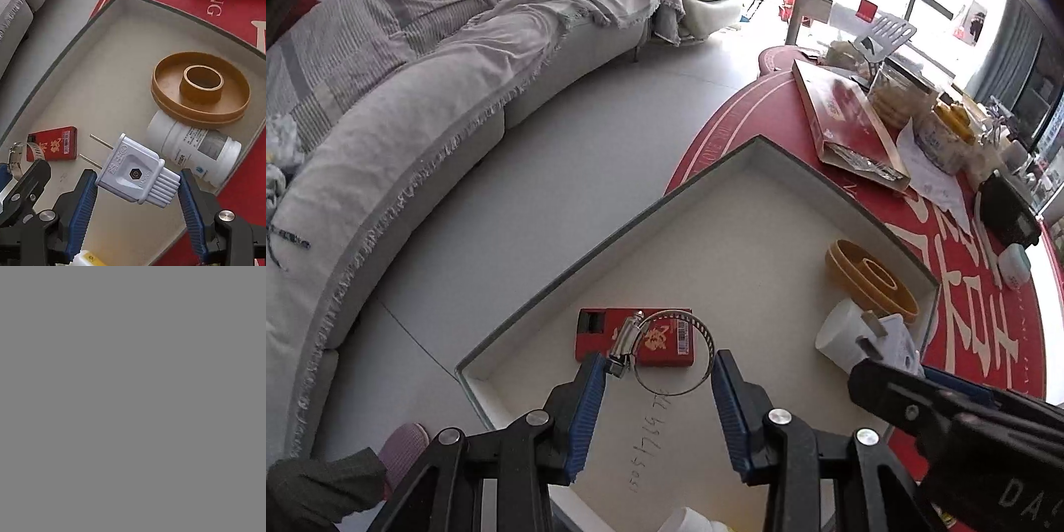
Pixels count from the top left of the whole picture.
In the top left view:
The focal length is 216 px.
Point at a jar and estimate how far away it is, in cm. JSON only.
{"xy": [193, 147], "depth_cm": 14.8}
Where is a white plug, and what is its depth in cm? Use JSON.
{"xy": [137, 175], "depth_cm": 11.0}
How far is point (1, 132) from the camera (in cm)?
87.3
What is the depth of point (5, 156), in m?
0.24
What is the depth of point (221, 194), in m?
0.17
